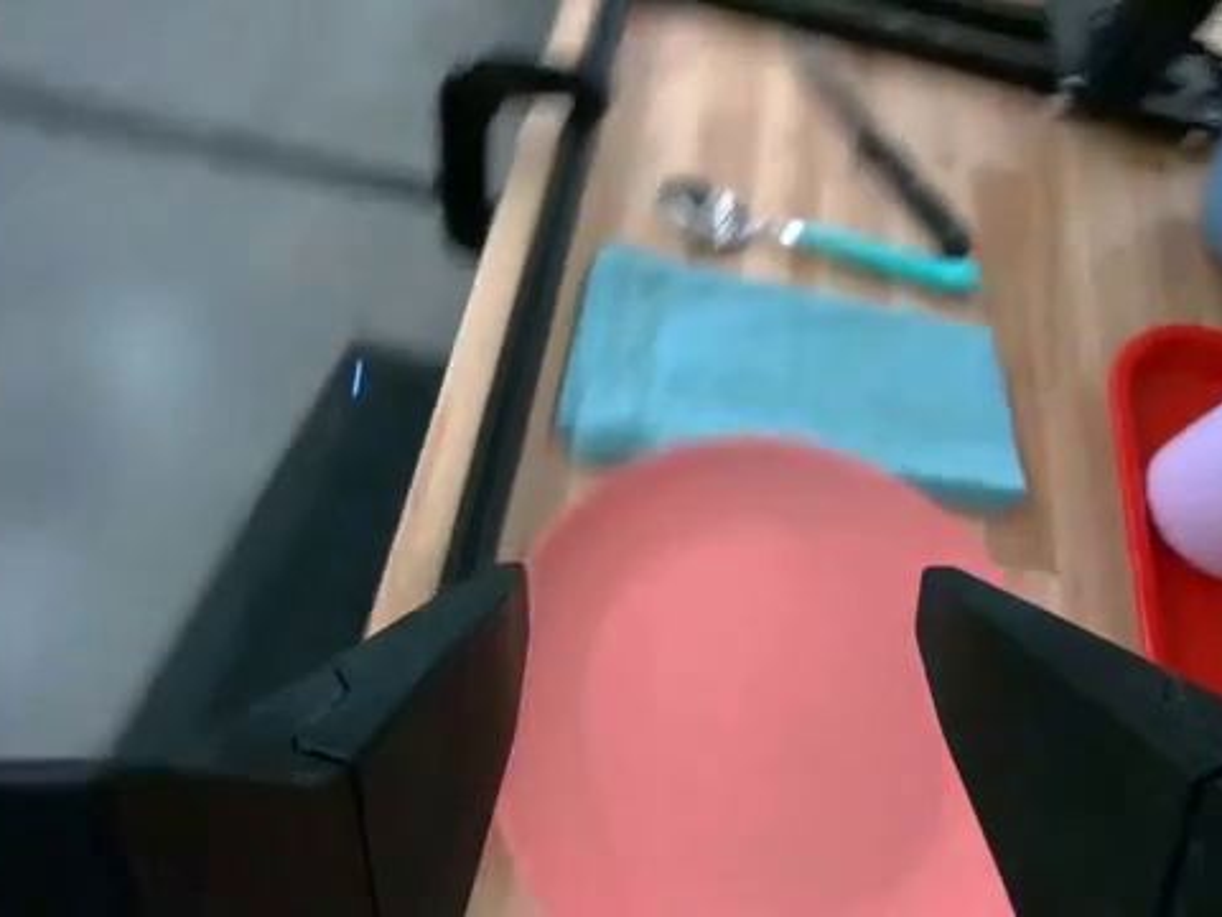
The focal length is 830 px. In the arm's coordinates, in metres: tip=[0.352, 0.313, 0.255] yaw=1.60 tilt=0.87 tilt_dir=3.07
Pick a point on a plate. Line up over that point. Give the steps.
Plate: at (731, 666)
Going straight down, the gripper lands at: (618, 821)
Error right in the picture ~ 0.049 m
Error up in the picture ~ 0.065 m
Picture right, in the arm's axes = (cos(yaw), sin(yaw)) = (cos(1.60), sin(1.60)) = (-0.029, 1.000)
Picture up, in the arm's axes = (-sin(yaw), cos(yaw)) = (-1.000, -0.029)
Move = error right * picture right + error up * picture up = 0.049 * (-0.029, 1.000) + 0.065 * (-1.000, -0.029) = (-0.066, 0.047) m
New position = tip + move = (0.352, 0.313) + (-0.066, 0.047) = (0.286, 0.360) m
Distance to move = sqrt((-0.066)**2 + 0.047**2) = 0.081 m
Lined up to begin with (within 0.02 m)? 0.081 >= 0.02, so no
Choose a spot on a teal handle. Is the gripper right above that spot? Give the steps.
Teal handle: at (833, 235)
Going straight down, the gripper lands at: (618, 821)
Error right in the picture ~ 0.117 m
Error up in the picture ~ 0.315 m
Picture right, in the arm's axes = (cos(yaw), sin(yaw)) = (cos(1.60), sin(1.60)) = (-0.029, 1.000)
Picture up, in the arm's axes = (-sin(yaw), cos(yaw)) = (-1.000, -0.029)
Move = error right * picture right + error up * picture up = 0.117 * (-0.029, 1.000) + 0.315 * (-1.000, -0.029) = (-0.318, 0.108) m
New position = tip + move = (0.352, 0.313) + (-0.318, 0.108) = (0.034, 0.421) m
Distance to move = sqrt((-0.318)**2 + 0.108**2) = 0.336 m
Lined up (within 0.02 m)? 0.336 >= 0.02, so no
